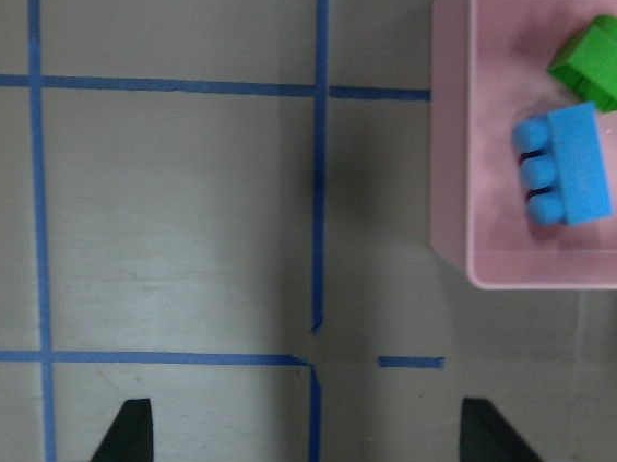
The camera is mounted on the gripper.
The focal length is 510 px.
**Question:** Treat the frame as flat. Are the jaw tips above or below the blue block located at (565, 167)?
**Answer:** below

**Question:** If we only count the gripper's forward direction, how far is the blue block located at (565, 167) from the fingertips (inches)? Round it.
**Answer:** 10

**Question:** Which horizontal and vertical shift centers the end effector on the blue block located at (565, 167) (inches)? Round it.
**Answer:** 9 right, 3 up

